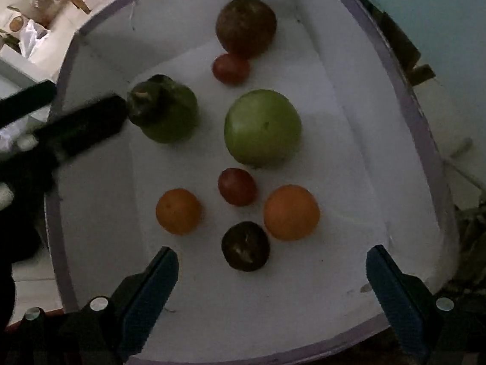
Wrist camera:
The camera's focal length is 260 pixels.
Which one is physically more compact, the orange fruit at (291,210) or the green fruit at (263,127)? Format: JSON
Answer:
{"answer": "orange fruit"}
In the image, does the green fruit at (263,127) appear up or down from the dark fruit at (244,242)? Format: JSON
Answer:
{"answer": "up"}
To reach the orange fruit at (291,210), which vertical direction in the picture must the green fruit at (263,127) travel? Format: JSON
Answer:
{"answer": "down"}
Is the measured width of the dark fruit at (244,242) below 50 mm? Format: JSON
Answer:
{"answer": true}
